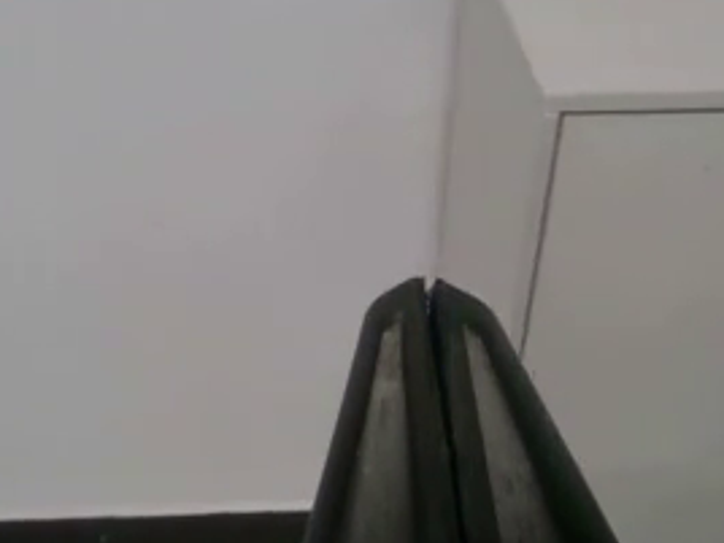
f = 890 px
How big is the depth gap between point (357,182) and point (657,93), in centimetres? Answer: 38.2 cm.
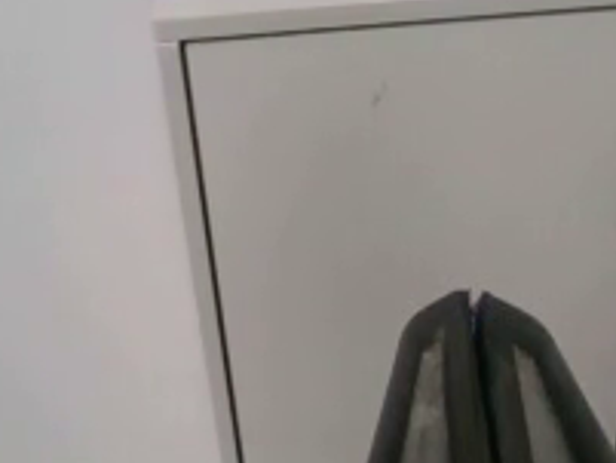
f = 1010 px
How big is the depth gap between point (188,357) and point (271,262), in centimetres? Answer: 42.7 cm.
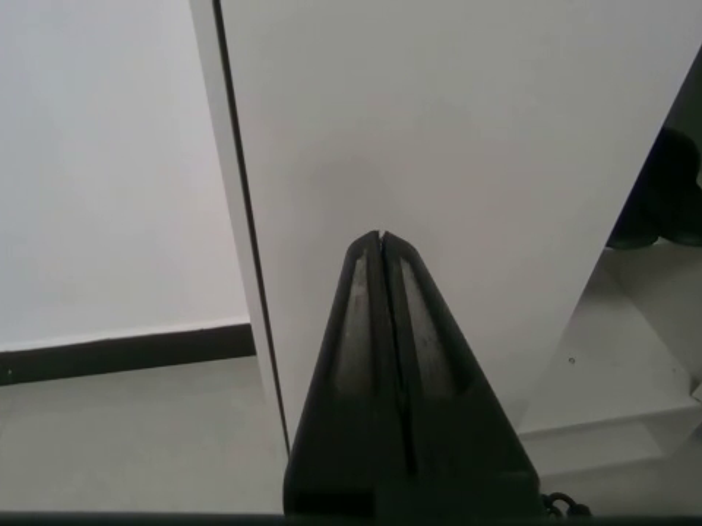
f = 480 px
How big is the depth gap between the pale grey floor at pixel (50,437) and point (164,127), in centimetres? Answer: 15.4 cm.
